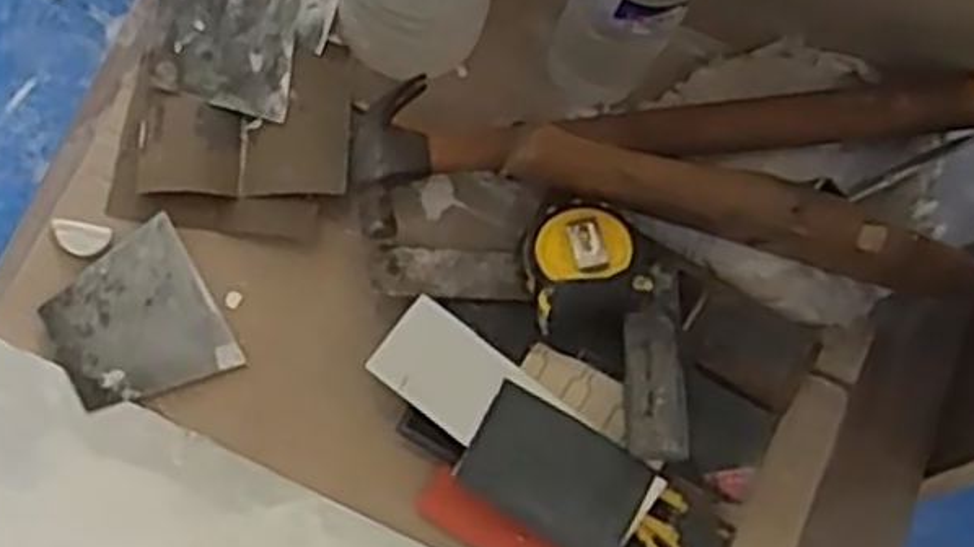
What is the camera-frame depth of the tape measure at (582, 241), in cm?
68.0
